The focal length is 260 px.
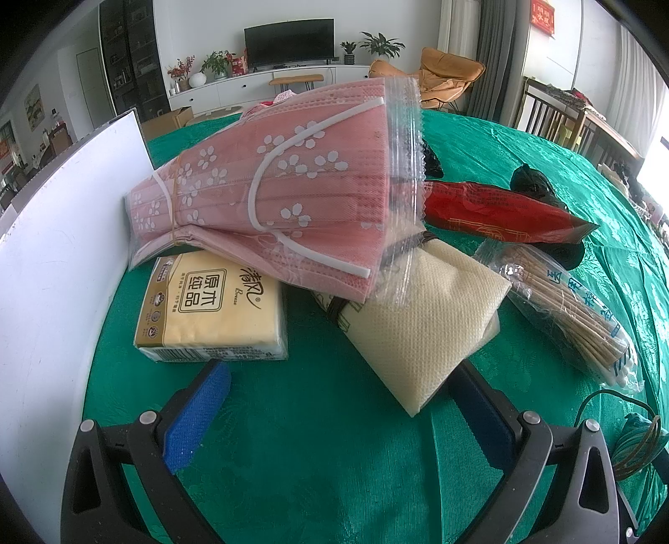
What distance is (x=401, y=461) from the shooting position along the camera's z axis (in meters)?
0.08

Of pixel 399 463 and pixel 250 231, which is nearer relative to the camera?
pixel 399 463

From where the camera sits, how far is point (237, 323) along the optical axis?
3.74 inches

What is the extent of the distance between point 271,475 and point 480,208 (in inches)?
6.44

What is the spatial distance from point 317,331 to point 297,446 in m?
0.05

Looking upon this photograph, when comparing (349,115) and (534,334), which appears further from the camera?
(534,334)

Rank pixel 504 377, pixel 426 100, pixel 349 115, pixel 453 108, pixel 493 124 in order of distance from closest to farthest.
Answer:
pixel 349 115
pixel 504 377
pixel 493 124
pixel 426 100
pixel 453 108

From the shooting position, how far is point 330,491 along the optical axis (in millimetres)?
76

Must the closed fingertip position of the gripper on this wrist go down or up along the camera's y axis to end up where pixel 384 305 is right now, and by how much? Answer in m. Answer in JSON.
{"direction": "up", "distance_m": 0.028}

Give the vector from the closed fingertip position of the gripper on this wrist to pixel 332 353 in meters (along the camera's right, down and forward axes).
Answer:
(-0.002, -0.006, -0.019)

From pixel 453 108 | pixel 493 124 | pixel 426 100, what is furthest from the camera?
pixel 453 108

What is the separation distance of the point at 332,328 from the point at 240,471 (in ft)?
0.25

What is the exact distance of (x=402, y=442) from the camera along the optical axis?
0.286ft

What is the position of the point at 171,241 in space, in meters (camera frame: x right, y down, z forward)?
(-0.097, -0.027, 0.127)

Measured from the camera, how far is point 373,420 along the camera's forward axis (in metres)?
0.09

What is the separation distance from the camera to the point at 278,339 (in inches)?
3.76

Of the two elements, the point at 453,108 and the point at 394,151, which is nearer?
the point at 394,151

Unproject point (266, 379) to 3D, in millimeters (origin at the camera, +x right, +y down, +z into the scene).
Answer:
(-31, 40, 104)

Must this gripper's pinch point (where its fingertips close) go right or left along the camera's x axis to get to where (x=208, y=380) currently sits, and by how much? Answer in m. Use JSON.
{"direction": "left", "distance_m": 0.048}

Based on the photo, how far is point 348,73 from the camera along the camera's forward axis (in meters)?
1.78

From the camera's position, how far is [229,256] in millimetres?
108

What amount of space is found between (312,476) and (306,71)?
2672 mm

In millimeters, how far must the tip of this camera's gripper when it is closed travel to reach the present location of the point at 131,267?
159

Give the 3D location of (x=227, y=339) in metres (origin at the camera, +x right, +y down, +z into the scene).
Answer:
(-0.043, 0.020, 0.092)

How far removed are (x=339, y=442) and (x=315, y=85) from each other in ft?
8.63

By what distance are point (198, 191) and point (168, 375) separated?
93 mm

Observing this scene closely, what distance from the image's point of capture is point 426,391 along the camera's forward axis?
0.08 meters
